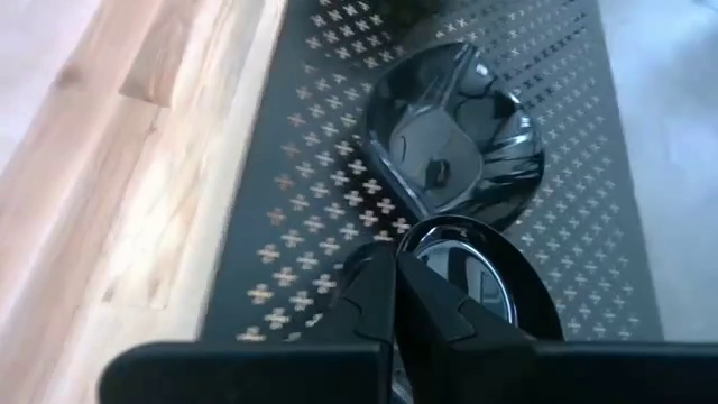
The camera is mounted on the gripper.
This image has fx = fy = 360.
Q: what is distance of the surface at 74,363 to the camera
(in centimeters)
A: 22.7 centimeters
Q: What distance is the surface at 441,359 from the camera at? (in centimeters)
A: 6.3 centimeters
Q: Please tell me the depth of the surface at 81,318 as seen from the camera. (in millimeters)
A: 235 millimeters
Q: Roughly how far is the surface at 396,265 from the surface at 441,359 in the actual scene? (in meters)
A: 0.033 meters
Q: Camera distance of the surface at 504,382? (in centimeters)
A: 4.2 centimeters
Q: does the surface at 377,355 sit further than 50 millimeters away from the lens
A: Nope
